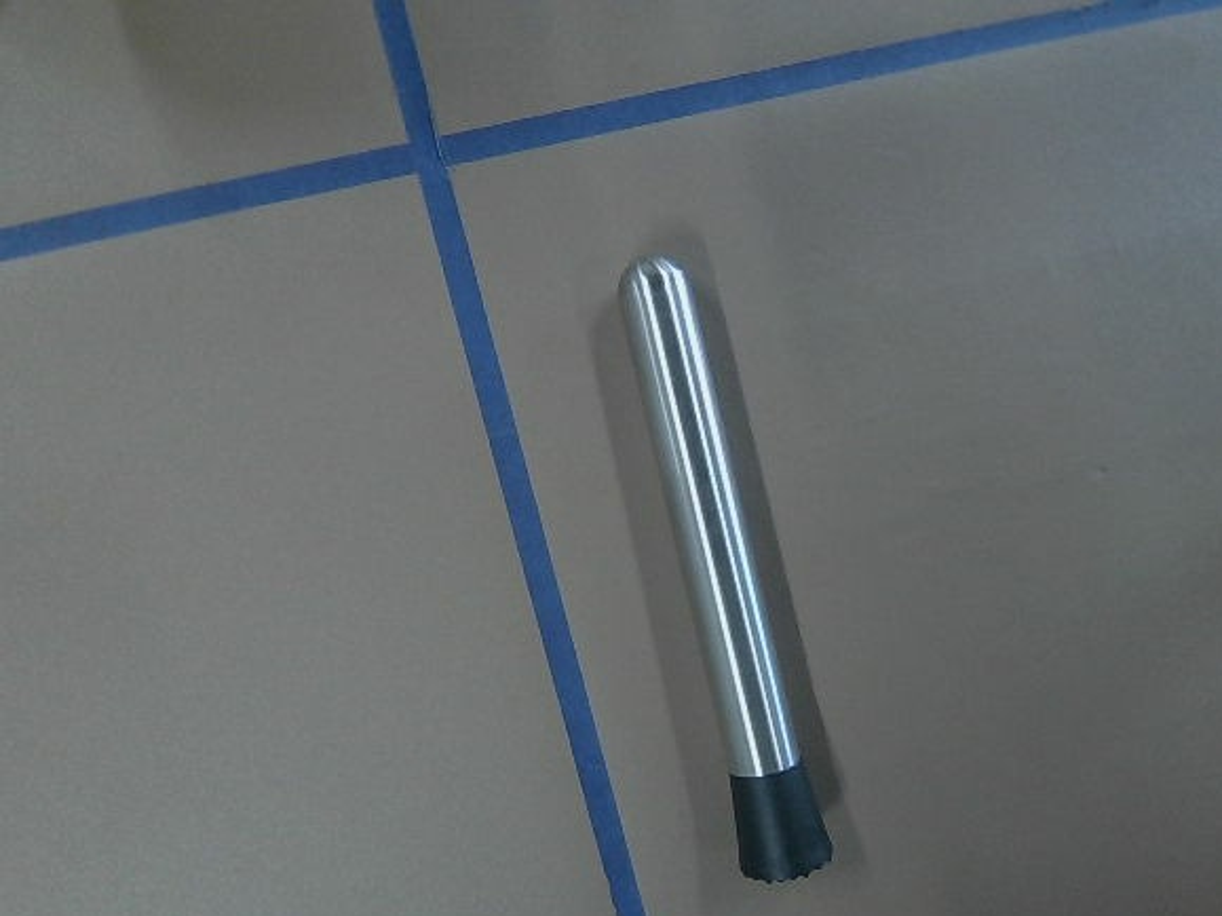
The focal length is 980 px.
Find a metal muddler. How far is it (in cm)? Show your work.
Location: (781, 832)
Edges: (659, 257), (790, 877)
Apparent span = sqrt((790 - 659)^2 + (877 - 257)^2) = 634 px
Actual span: about 20.7 cm
Depth = focal length * actual span / apparent span = 980 * 20.7 / 634 = 32.0 cm
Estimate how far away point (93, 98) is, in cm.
30.4
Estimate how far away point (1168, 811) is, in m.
0.37
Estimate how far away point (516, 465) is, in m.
0.33
